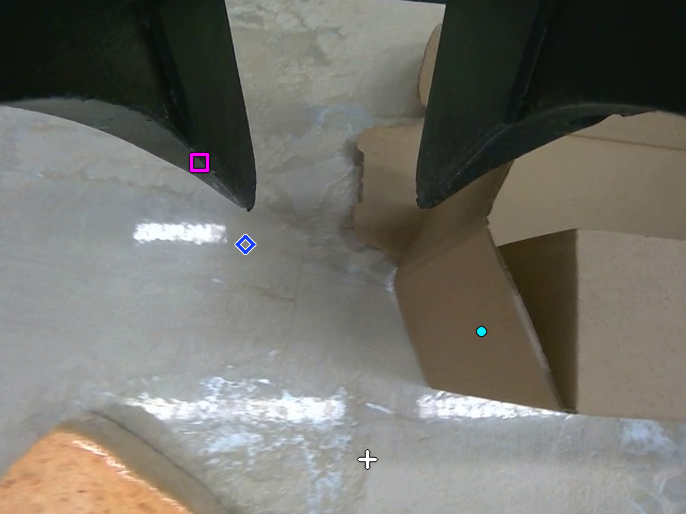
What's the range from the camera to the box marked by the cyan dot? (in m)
0.135m
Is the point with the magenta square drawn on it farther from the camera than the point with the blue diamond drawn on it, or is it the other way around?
The point with the blue diamond drawn on it
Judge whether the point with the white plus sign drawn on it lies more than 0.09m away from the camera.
Yes
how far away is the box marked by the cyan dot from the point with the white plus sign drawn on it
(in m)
0.089m
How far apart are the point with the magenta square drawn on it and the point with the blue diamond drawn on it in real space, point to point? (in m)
0.104m
